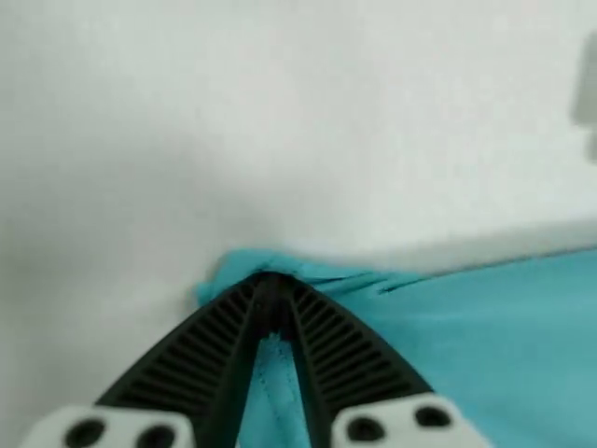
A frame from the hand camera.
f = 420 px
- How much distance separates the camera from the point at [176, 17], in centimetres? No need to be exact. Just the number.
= 11
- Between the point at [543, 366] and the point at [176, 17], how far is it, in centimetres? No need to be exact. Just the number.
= 16
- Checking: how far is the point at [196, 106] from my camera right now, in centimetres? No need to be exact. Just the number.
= 11
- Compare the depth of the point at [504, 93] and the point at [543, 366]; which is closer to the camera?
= point at [504, 93]
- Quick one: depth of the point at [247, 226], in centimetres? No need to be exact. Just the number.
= 13
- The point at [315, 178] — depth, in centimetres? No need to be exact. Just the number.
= 12
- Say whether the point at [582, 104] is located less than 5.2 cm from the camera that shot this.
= No.
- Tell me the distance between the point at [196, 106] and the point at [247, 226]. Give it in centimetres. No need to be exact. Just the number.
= 4
